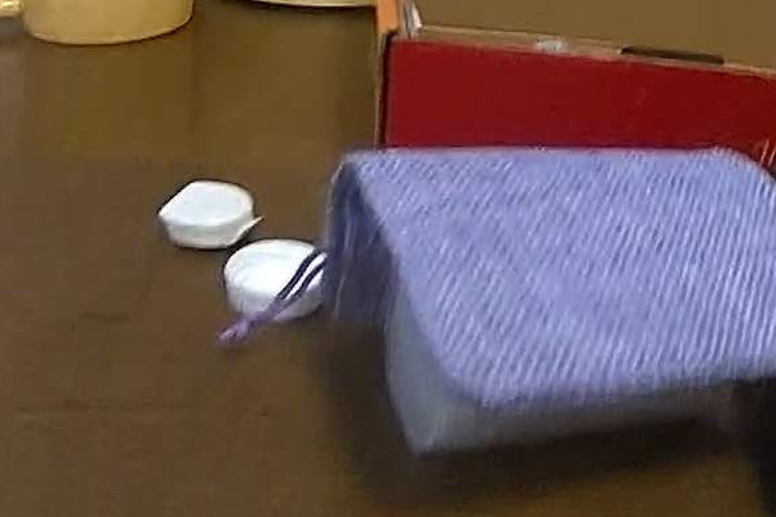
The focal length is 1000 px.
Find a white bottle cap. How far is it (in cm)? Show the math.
Position in the image: (207, 218)
Opposite edges: (159, 215), (255, 215)
Apparent size = 255 - 159 = 96 px
Real size ~ 3.1 cm
Distance from the camera = focal length * real size / apparent size = 1000 * 3.1 / 96 = 32.3 cm
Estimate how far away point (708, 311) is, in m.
0.19
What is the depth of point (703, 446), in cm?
24.9
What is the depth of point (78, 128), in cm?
38.5
